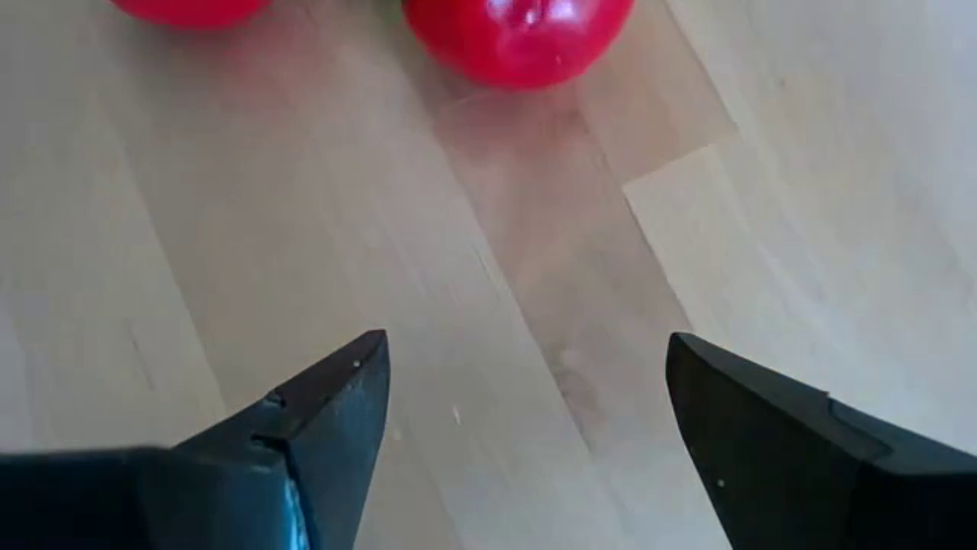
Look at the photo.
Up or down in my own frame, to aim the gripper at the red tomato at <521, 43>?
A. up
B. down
A

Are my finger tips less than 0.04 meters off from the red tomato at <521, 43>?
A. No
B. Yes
A

